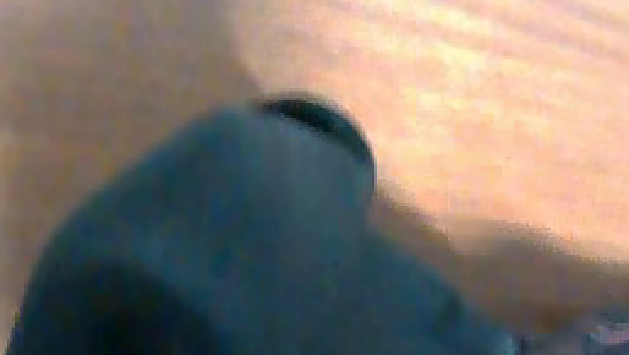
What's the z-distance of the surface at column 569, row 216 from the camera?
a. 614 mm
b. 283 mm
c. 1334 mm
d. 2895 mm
b
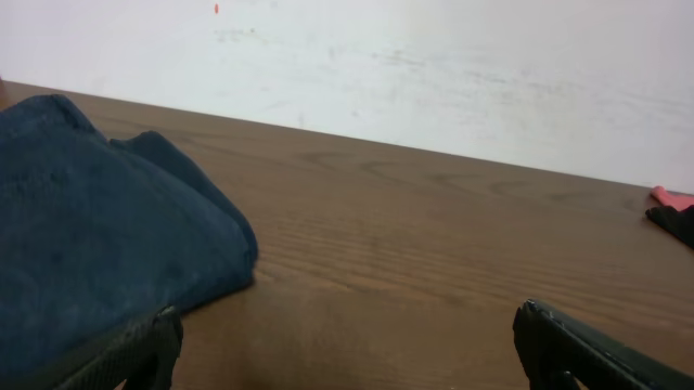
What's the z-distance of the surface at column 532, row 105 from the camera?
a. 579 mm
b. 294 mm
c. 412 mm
a
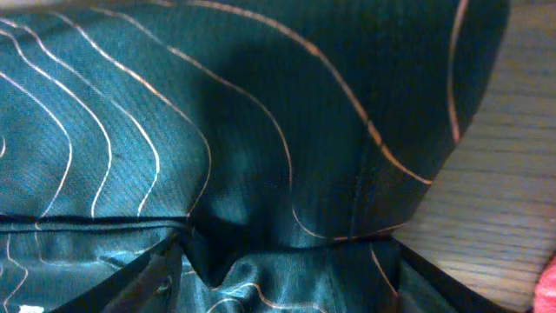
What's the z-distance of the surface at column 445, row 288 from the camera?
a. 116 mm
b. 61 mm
b
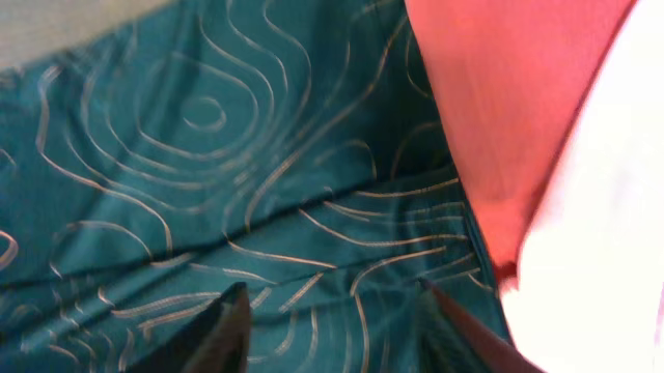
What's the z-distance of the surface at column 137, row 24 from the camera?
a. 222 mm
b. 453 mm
a
